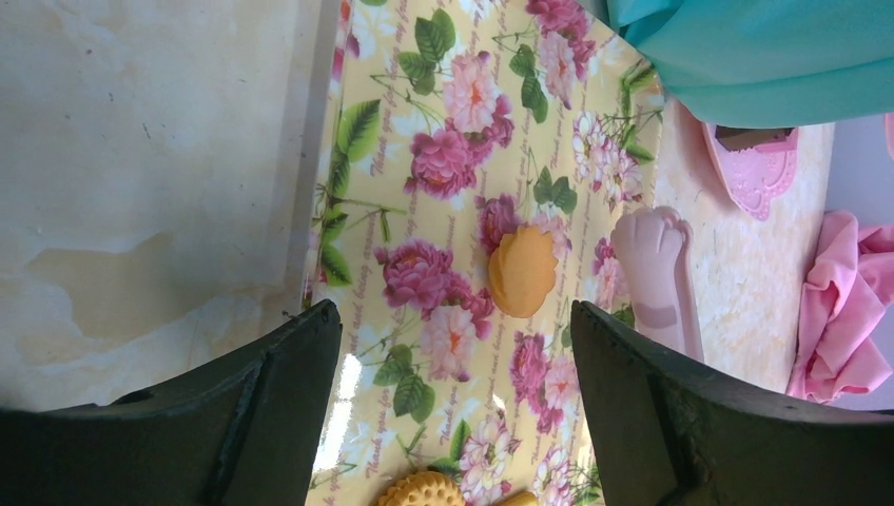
Tell me, which is closer to the gripper's fingertips: the floral tray @ 494,125 or the teal cloth @ 771,63?
Answer: floral tray
If the robot picked up the teal cloth @ 771,63, which horizontal direction would it need to carry it to reach the brown snack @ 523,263?
Answer: left
As the frame is displayed, does the brown snack sit down or up from the teal cloth @ 771,63?
Answer: down
